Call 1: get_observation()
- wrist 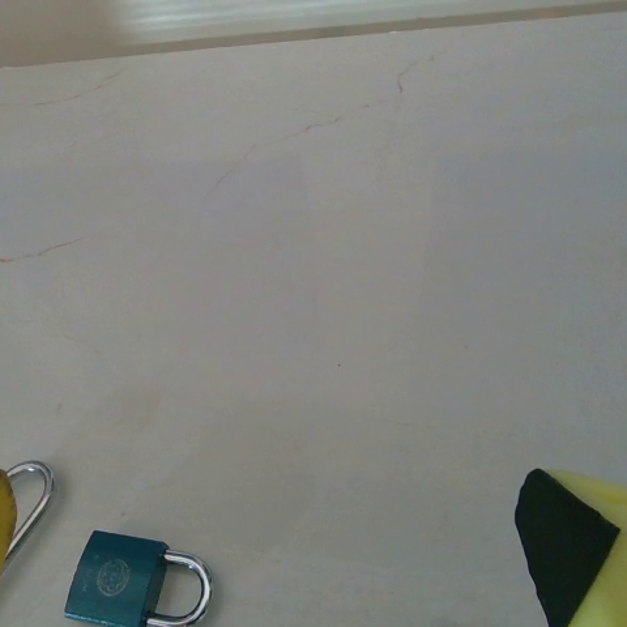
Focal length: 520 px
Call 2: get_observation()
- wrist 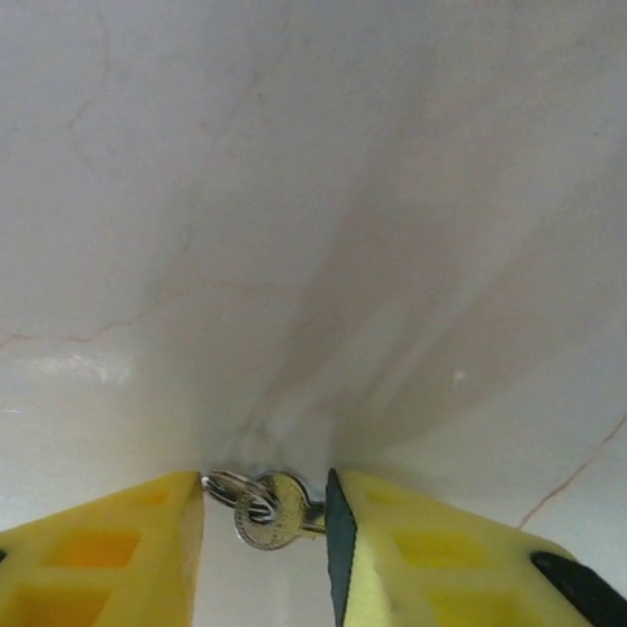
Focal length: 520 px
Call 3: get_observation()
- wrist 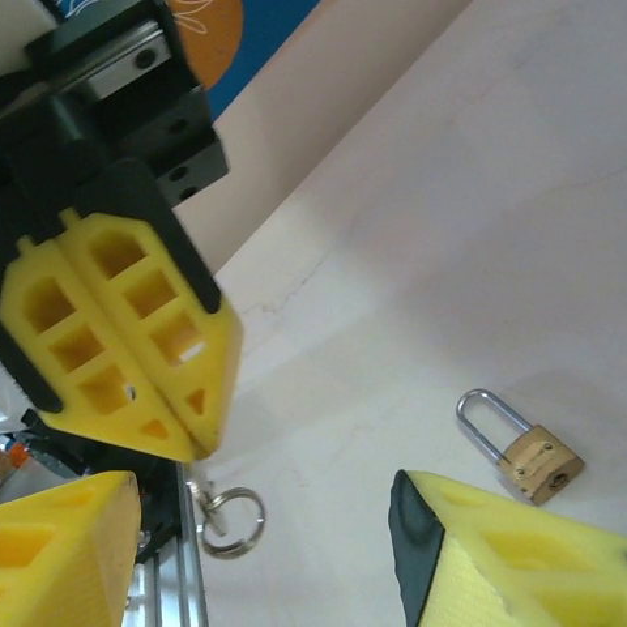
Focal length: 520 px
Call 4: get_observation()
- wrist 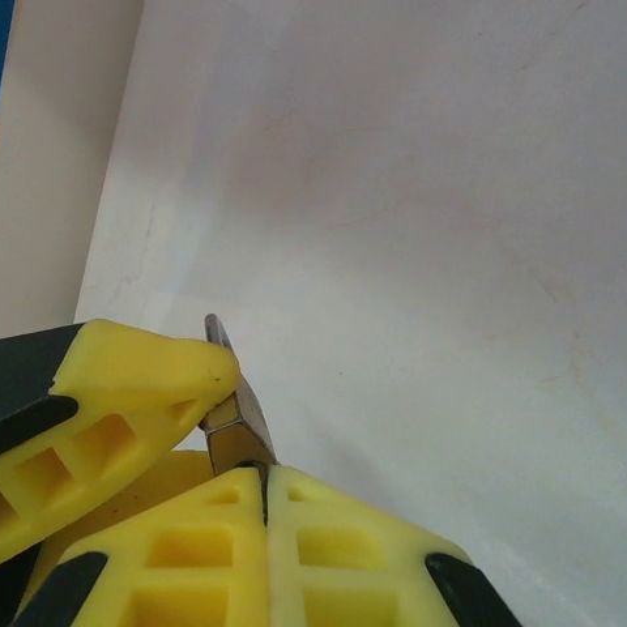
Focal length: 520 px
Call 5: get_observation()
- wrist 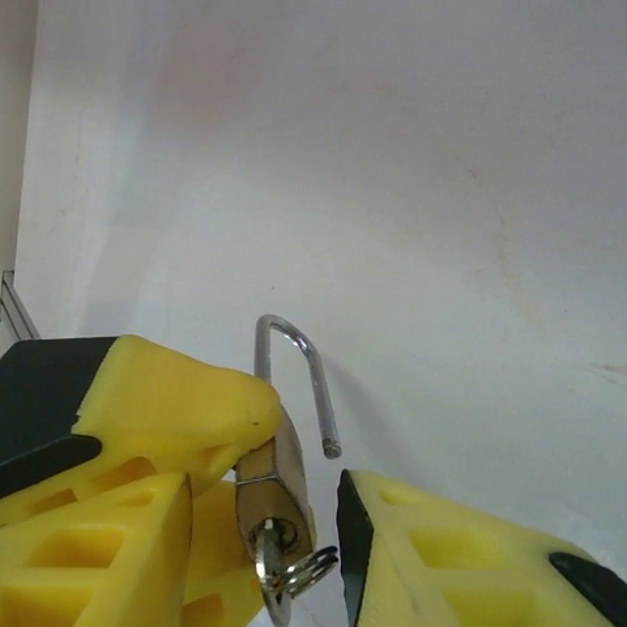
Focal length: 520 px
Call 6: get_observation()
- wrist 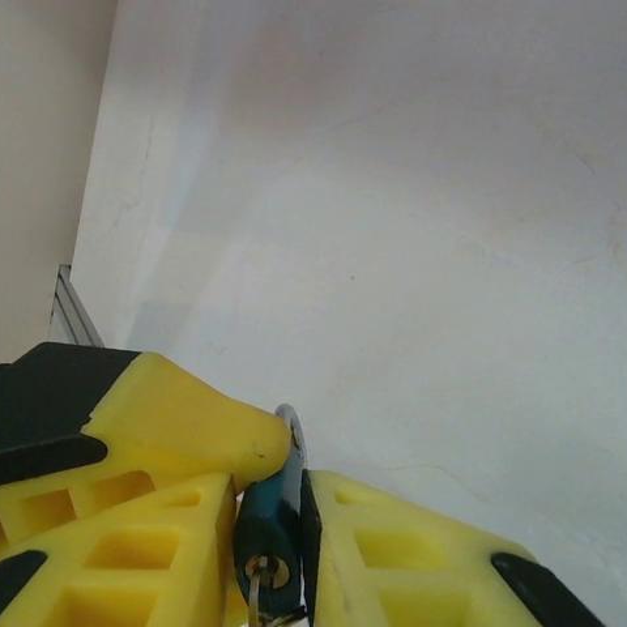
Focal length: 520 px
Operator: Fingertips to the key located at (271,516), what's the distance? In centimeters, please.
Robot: 1
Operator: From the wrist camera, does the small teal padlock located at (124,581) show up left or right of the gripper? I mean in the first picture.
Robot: left
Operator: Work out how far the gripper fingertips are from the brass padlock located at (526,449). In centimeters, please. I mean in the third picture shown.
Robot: 20
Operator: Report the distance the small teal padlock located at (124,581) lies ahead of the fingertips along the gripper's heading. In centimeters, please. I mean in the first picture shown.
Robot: 3
